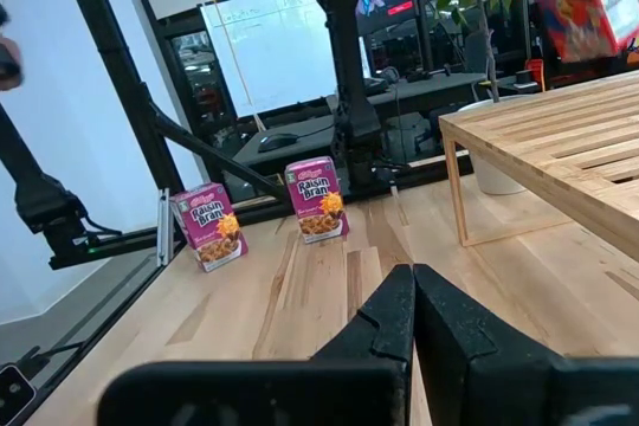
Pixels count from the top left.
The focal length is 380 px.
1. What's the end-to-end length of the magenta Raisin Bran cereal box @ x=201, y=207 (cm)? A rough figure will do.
13 cm
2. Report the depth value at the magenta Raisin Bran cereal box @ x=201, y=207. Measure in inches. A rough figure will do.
23 in
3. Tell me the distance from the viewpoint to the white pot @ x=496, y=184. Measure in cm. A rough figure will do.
63 cm
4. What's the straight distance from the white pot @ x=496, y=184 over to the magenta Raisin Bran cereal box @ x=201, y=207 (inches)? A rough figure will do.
18 in
